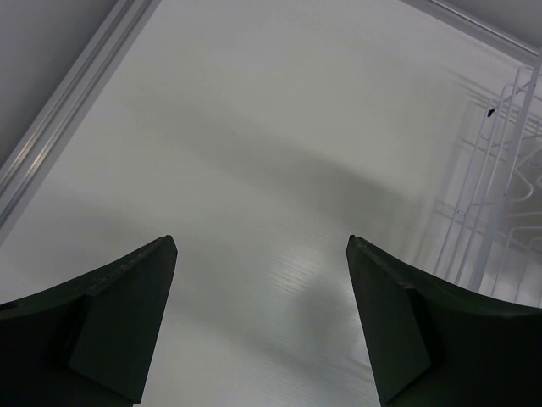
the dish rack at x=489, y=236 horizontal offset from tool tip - Right by 11.1 inches.
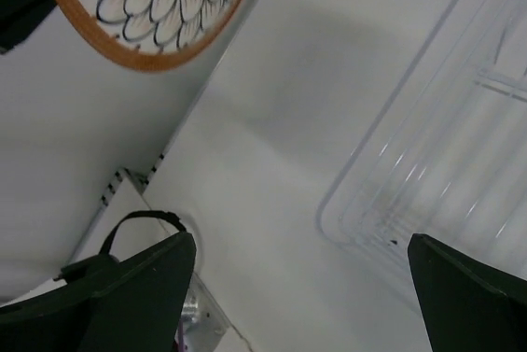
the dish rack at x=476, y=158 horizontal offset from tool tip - Right by 7.0 inches.
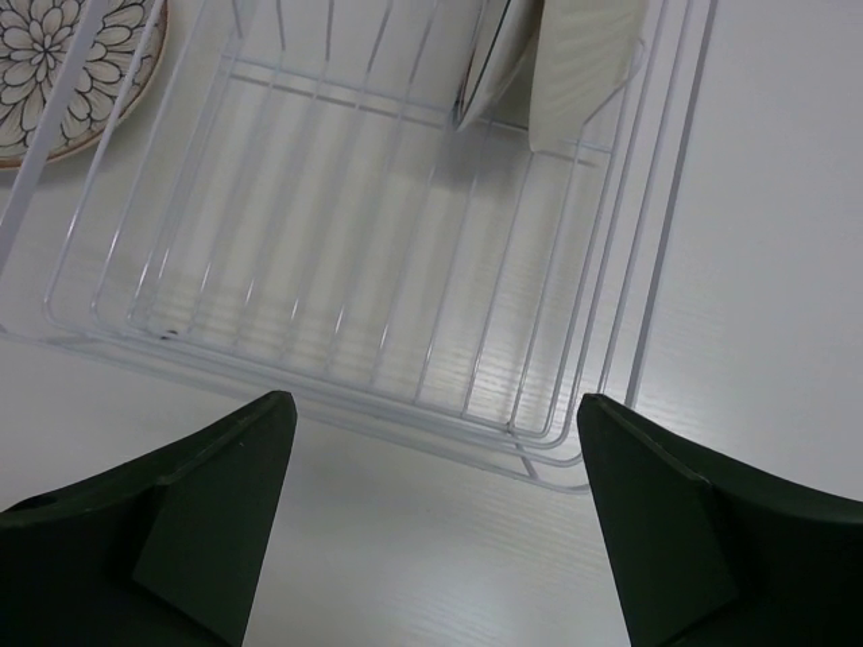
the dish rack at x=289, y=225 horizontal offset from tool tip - Left by 3.9 inches.
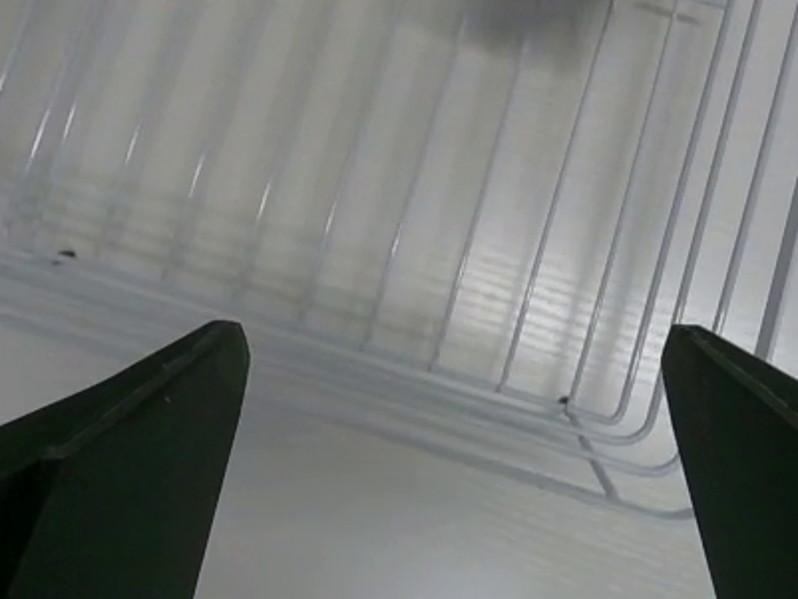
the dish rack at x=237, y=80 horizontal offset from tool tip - Left by 3.9 inches.
